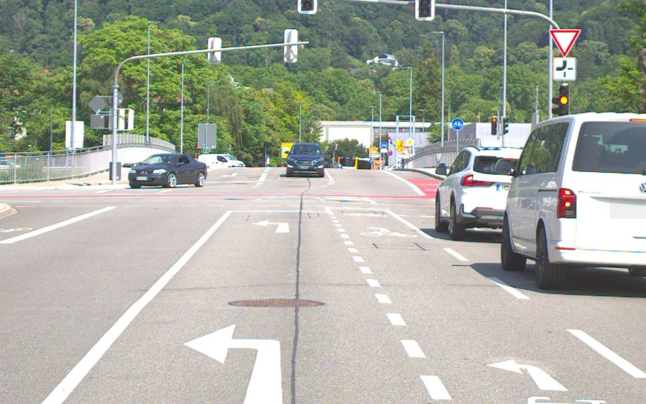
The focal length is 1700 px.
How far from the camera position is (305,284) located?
58.3 feet

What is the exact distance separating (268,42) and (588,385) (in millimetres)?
58906

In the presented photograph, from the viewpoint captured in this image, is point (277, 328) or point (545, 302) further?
point (545, 302)

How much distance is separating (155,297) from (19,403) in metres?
6.49

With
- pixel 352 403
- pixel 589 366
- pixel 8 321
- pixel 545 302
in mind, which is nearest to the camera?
pixel 352 403

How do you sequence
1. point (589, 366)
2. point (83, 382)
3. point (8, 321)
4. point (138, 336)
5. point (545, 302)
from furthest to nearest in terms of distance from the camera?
point (545, 302) > point (8, 321) > point (138, 336) > point (589, 366) > point (83, 382)

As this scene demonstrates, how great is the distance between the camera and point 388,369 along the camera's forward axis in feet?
37.3

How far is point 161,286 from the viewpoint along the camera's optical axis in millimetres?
17652

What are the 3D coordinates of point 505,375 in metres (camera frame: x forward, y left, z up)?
(11.26, -1.20, -1.14)

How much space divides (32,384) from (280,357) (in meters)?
1.97

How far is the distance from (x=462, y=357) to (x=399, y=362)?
0.61 metres

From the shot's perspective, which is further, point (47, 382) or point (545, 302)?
point (545, 302)

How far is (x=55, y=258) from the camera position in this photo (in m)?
21.7

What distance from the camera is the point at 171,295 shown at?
1650 cm

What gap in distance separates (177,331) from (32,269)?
6.76 m

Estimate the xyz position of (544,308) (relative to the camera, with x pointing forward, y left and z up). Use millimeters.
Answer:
(16141, -2093, -999)

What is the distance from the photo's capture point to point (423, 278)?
1928 centimetres

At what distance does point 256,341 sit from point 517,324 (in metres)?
2.73

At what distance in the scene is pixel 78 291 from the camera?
17.2 metres

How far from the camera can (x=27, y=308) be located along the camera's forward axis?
15.5 m

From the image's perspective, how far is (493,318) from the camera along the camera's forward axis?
14.9 m

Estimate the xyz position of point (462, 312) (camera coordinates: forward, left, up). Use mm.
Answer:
(15491, -1267, -992)
